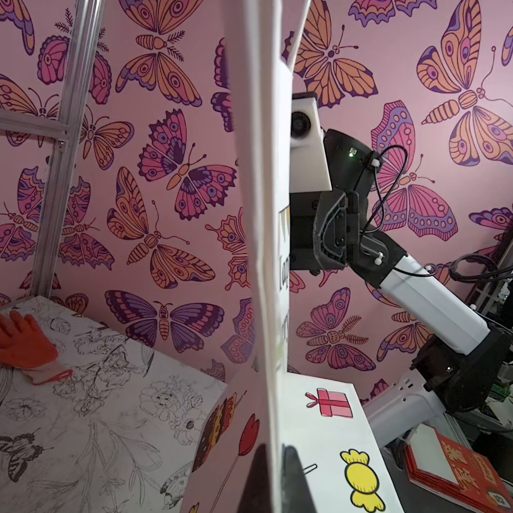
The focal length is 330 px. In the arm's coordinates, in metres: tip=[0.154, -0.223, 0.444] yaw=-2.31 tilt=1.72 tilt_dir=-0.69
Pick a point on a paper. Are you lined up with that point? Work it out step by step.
Paper: pixel (277, 458)
Where the gripper would land if it went straight down: below the picture
Offset right in the picture ≈ -0.004 m
Offset up in the picture ≈ -0.010 m, after correcting for the viewing angle (in raw pixels, the point is above the landing spot)
Picture right, in the arm's axes = (cos(yaw), sin(yaw)) = (cos(-2.31), sin(-2.31)) = (-0.674, -0.739)
Picture up, in the arm's axes = (-sin(yaw), cos(yaw)) = (0.739, -0.674)
Move = offset right * picture right + offset up * picture up = -0.004 * (-0.674, -0.739) + (-0.010) * (0.739, -0.674) = (-0.005, 0.010) m
Goal = tip + move = (0.154, -0.223) + (-0.005, 0.010) = (0.149, -0.213) m
Length of the move = sqrt((-0.005)^2 + 0.010^2) = 0.011 m
Lined up (within 0.02 m)? 0.011 < 0.02, so yes
